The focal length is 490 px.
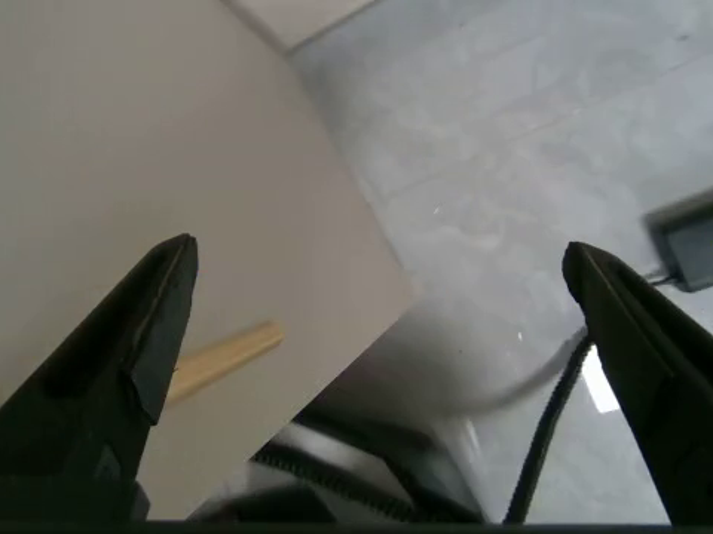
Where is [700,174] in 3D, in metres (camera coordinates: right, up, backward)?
(0.441, 0.119, -0.625)

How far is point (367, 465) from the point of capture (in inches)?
20.98

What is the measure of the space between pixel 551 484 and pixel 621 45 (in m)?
0.61

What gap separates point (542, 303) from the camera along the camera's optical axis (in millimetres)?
688

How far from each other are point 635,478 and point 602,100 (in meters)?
0.52

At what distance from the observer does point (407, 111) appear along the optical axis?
2.356ft

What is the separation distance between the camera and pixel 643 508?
0.67 meters

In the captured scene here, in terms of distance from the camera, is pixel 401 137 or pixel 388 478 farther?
pixel 401 137

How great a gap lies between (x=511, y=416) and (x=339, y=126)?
50.3 centimetres

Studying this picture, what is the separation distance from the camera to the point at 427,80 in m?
0.71

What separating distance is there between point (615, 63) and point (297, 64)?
0.45 m

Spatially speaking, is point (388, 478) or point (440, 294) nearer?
point (388, 478)

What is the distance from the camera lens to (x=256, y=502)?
562 millimetres

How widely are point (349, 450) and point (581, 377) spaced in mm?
357

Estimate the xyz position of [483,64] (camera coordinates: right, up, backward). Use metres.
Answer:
(0.180, 0.288, -0.687)

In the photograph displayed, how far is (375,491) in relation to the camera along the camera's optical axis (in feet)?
1.73

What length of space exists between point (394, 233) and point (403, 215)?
3.1 cm

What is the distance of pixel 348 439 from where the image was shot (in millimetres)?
544

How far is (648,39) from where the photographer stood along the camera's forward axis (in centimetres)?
63.2

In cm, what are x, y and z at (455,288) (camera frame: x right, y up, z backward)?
(14.5, -3.1, -71.9)
